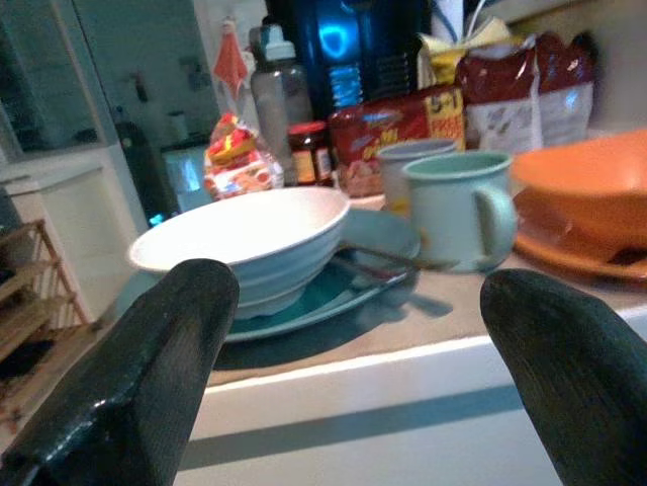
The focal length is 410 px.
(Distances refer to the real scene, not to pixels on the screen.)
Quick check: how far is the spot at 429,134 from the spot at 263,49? 27.2 cm
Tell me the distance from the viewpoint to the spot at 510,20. 64.7 cm
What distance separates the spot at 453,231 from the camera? 29.6 cm
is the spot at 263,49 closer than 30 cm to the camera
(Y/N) N
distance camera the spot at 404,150 43.4 cm
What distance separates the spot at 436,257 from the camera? 31.3 cm
